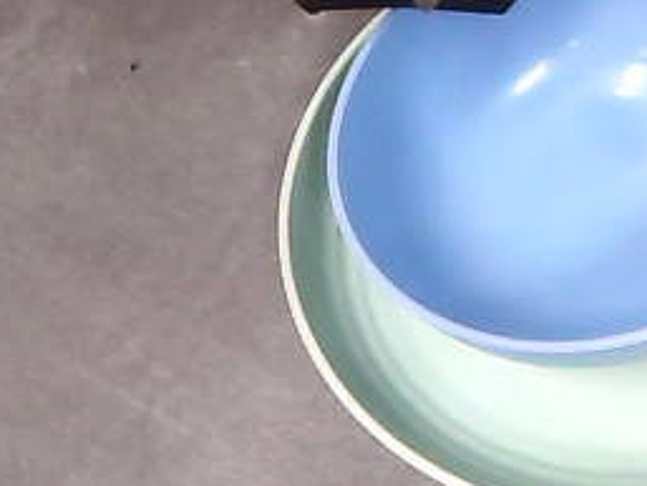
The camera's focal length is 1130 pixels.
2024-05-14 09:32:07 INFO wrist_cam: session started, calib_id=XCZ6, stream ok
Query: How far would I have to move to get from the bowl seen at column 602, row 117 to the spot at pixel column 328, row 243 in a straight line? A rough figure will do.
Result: 9 centimeters
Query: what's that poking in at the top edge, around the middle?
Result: It's a dark, angular piece, probably part of the gripper.
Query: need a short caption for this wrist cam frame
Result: Two nested bowls on a grey surface
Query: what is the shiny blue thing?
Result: It's a round blue bowl.
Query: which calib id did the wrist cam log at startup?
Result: The calib id was XCZ6.
